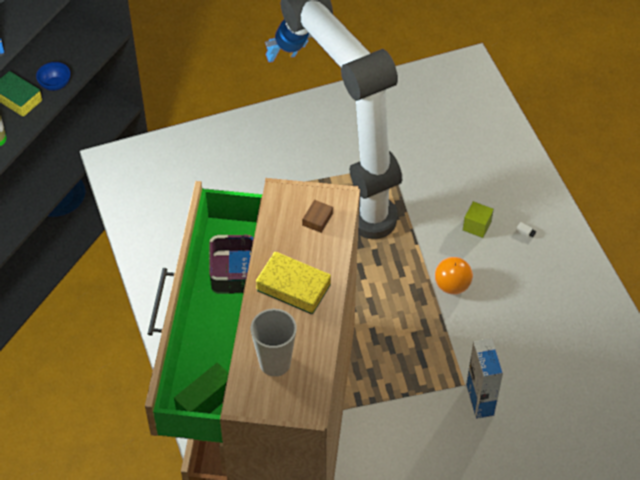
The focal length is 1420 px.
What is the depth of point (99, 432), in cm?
370.9
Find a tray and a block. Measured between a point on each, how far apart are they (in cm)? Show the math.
Tray: at (229, 263), depth ≈ 270.1 cm
Block: at (204, 392), depth ≈ 247.4 cm
Gap across the image ≈ 22.2 cm
Depth gap = 270.1 - 247.4 = 22.7 cm
Distance = √(gap across the image² + depth gap²) = √(22.2² + 22.7²) = 31.8 cm
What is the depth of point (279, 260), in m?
2.531
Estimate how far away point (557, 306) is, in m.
3.082
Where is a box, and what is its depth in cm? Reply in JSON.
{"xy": [484, 378], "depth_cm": 278.7}
